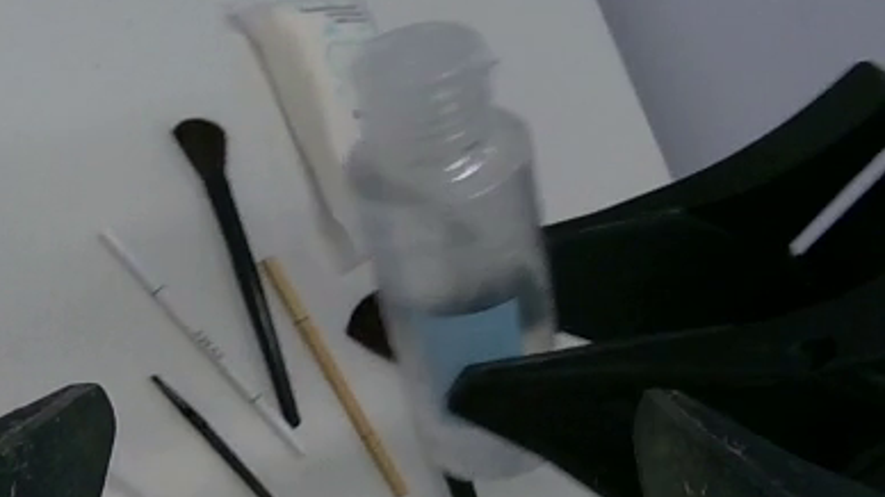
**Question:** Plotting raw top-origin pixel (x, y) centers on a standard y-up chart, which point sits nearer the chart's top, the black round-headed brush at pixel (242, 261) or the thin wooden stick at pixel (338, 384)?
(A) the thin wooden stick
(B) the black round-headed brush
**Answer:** A

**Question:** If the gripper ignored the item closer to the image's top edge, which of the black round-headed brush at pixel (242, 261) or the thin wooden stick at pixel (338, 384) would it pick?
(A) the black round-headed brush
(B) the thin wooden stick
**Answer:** B

